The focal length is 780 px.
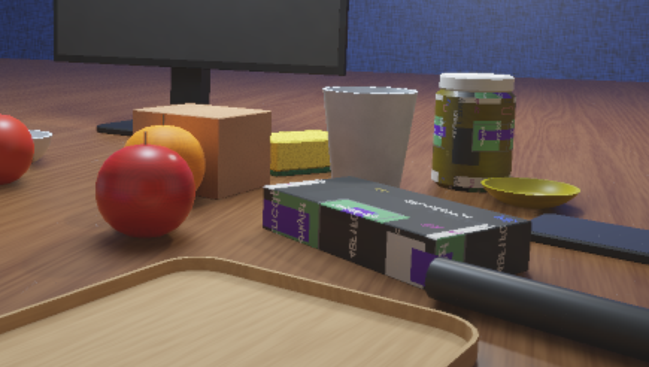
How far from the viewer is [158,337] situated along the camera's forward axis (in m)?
0.382

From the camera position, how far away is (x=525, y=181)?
783mm

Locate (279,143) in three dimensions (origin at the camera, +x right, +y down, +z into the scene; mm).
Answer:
(-47, -42, 819)

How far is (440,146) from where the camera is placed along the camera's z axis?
79.6cm

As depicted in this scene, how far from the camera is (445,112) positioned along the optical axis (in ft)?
2.579

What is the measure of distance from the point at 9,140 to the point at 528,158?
2.081 ft

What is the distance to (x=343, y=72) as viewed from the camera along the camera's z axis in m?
1.019

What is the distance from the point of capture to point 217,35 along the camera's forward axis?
1088 millimetres

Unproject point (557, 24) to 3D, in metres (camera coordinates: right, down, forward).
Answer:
(0.806, -0.559, 2.820)

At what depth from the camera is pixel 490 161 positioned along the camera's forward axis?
78.0cm

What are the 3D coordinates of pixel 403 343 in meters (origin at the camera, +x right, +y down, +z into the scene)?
(0.038, 0.079, 0.396)

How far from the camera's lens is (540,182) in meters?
0.779

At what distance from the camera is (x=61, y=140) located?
1018 mm
